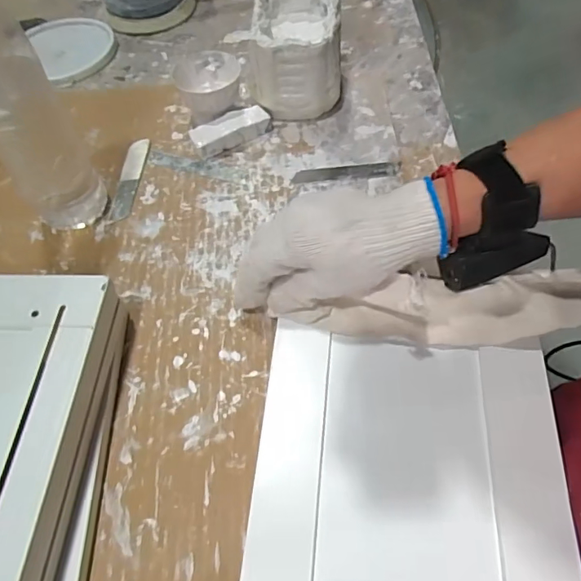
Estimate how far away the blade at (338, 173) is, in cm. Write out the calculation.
Edge pixels: (293, 177), (398, 168)
Physical span: about 9.6 cm
Apparent span = sqrt((398 - 293)^2 + (177 - 168)^2) = 105 px
Focal length: about 480 px
Distance = focal length * physical span / apparent span = 480 * 9.6 / 105 = 43.9 cm
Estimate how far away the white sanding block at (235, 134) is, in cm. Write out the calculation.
Edge pixels: (194, 146), (268, 113)
Physical span: about 7.7 cm
Apparent span = sqrt((268 - 194)^2 + (146 - 113)^2) = 81 px
Distance = focal length * physical span / apparent span = 480 * 7.7 / 81 = 45.6 cm
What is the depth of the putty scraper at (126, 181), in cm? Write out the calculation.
Edge pixels: (143, 138), (116, 222)
Physical span: about 8.1 cm
Apparent span = sqrt((143 - 116)^2 + (222 - 138)^2) = 88 px
Distance = focal length * physical span / apparent span = 480 * 8.1 / 88 = 44.2 cm
